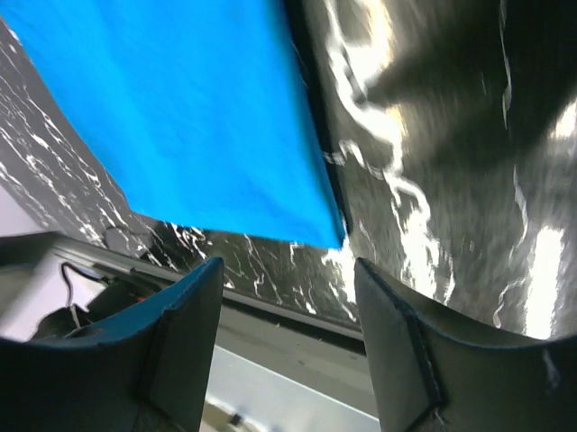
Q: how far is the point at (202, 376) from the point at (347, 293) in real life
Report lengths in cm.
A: 16.2 centimetres
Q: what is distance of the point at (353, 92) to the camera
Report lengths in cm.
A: 15.6 centimetres
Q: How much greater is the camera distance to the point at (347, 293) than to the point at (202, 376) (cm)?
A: 14.5 centimetres
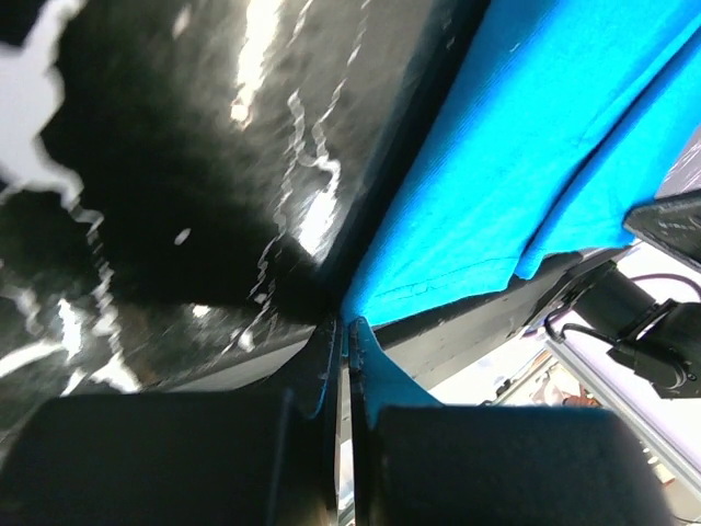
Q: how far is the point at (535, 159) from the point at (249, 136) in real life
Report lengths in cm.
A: 11.1 centimetres
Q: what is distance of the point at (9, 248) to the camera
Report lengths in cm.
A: 6.3 centimetres
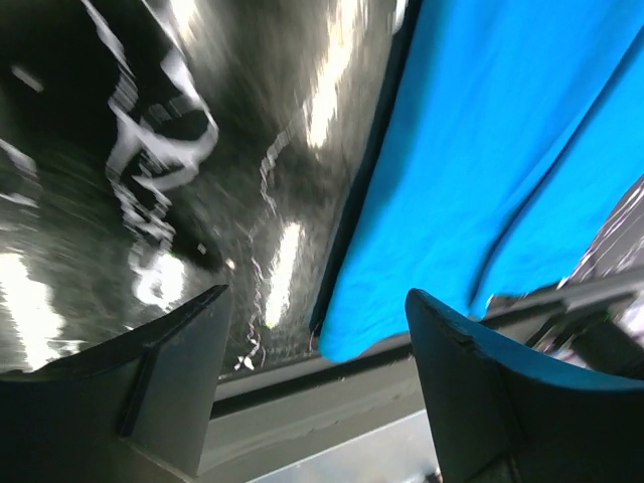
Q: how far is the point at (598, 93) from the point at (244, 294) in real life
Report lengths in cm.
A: 18.3 centimetres
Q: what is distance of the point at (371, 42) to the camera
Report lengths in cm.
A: 11.8 centimetres
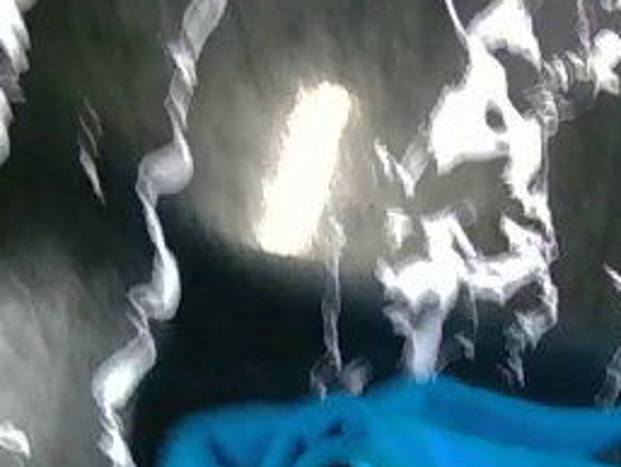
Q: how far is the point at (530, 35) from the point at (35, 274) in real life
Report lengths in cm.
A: 10.1 centimetres
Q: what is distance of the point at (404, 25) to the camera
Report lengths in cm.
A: 17.2 centimetres
